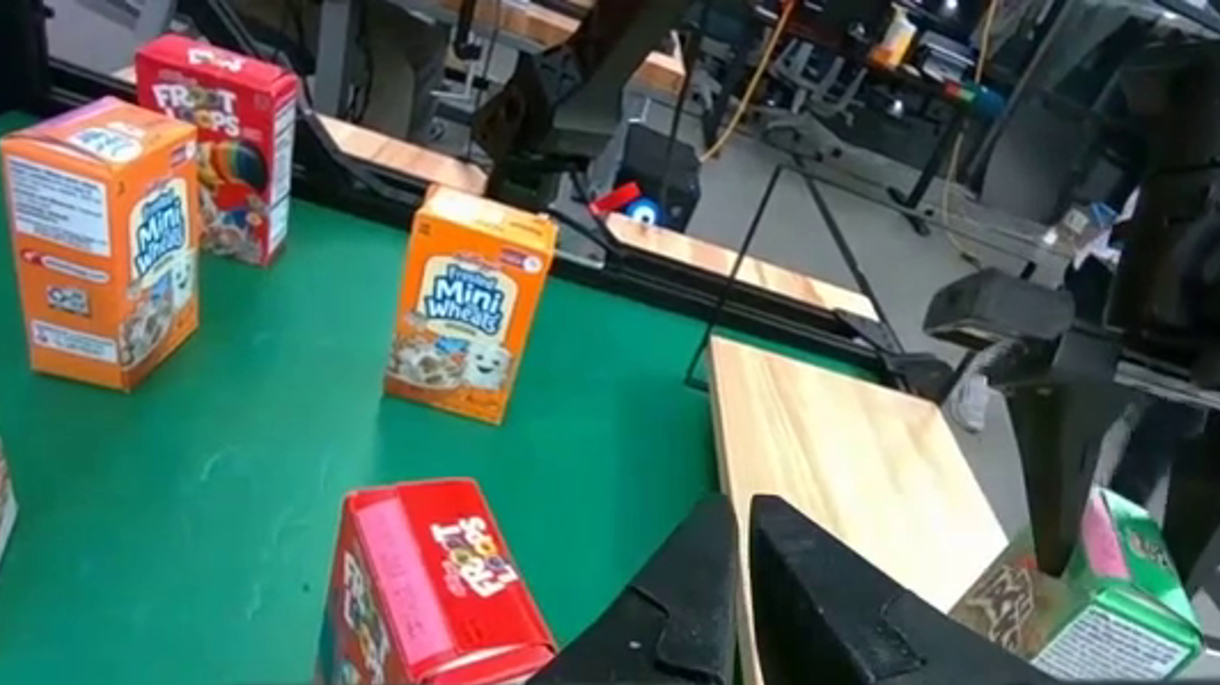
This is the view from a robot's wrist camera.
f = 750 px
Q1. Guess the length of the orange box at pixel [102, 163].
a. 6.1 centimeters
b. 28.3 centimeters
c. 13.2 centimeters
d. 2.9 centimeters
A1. c

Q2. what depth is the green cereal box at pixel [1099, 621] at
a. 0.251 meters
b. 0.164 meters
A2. a

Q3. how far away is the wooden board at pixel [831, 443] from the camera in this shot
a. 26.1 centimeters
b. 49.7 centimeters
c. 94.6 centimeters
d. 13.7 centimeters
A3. b

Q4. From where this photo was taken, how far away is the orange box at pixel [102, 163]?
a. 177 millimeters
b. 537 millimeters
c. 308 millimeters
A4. c

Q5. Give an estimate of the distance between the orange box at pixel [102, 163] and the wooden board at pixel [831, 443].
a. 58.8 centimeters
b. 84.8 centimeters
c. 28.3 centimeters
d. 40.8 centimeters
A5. d

